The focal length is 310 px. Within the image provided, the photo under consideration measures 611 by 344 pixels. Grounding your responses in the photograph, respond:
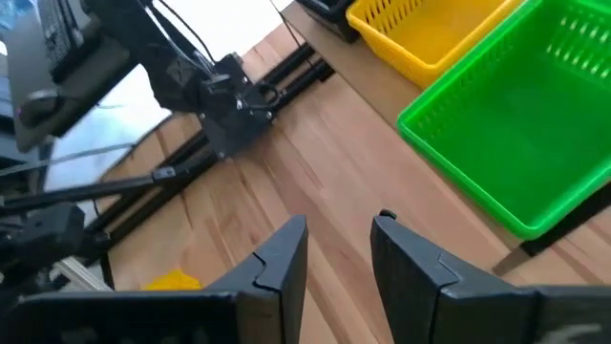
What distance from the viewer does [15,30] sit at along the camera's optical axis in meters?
0.960

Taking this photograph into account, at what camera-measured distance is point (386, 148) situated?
0.459 m

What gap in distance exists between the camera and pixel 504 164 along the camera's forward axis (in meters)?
0.242

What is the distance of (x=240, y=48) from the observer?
66.2cm

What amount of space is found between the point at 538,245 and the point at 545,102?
0.607 feet

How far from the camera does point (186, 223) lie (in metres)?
0.546

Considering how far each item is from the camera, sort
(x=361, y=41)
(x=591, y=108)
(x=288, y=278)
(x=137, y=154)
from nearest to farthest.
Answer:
(x=288, y=278), (x=591, y=108), (x=361, y=41), (x=137, y=154)

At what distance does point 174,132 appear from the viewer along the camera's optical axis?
2.108 ft

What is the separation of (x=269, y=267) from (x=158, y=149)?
657 mm

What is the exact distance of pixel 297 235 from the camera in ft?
0.277

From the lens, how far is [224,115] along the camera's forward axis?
510 mm

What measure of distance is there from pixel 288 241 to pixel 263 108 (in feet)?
1.576

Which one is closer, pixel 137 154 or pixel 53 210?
pixel 53 210

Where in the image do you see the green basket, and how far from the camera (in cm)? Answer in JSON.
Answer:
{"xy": [535, 124], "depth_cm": 24.4}

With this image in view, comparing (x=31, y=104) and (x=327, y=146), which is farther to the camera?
(x=31, y=104)

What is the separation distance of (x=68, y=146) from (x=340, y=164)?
721 mm

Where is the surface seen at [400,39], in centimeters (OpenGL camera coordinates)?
(9.4, 14.1, -32.8)

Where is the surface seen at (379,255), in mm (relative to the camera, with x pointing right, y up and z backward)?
(20, -25, -93)
